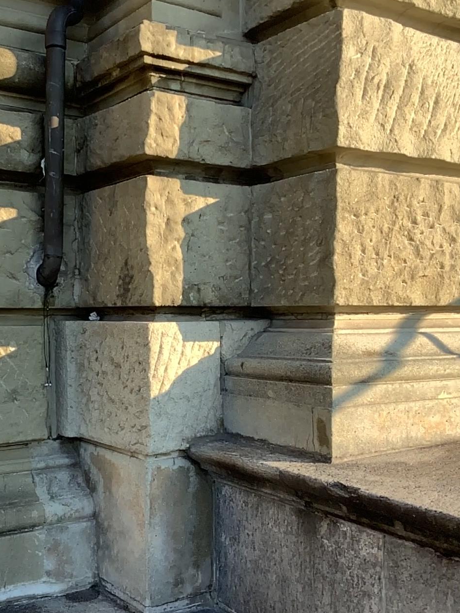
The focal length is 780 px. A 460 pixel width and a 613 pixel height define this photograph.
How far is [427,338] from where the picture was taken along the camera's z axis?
2.71 meters

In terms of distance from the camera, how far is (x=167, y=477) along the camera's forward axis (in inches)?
105

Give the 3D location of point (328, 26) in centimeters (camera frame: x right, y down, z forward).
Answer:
(33, -93, 263)

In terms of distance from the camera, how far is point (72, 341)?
2.95 metres

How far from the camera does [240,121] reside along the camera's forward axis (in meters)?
2.87

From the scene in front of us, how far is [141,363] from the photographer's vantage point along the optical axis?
2.66 meters

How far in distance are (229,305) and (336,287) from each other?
0.41 metres

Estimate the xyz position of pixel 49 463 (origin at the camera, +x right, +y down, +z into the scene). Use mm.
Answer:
(-684, 595, 2910)

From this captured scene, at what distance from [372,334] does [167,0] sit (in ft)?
4.68

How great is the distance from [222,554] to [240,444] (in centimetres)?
42

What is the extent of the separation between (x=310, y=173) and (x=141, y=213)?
1.91ft

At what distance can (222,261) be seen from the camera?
2809 mm

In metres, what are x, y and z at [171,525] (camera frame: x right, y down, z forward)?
(-0.21, 0.77, 2.70)

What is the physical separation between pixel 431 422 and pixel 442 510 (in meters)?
0.69

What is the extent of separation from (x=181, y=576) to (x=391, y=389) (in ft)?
3.28

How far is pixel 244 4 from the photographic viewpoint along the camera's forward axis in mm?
2937

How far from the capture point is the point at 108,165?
269cm

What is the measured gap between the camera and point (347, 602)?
2.24 meters
